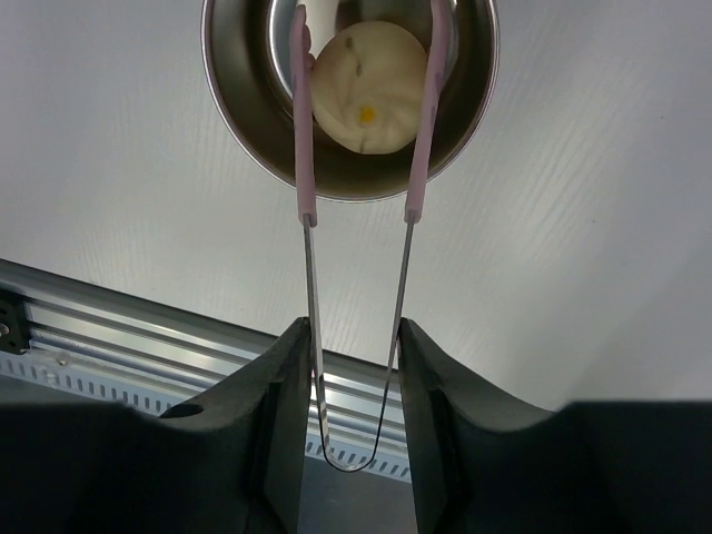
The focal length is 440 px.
The spot at pixel (426, 381) or the spot at pixel (600, 258): which one is farther away from the camera?
=> the spot at pixel (600, 258)
Guess how far the spot at pixel (145, 288) is from the lens. Measure in inches.
=> around 13.3 inches
What's the distance to the spot at pixel (27, 392) from the camera position (inches)?
=> around 17.0 inches
Which has the larger depth value, the spot at pixel (12, 289) or the spot at pixel (551, 78)?
=> the spot at pixel (12, 289)
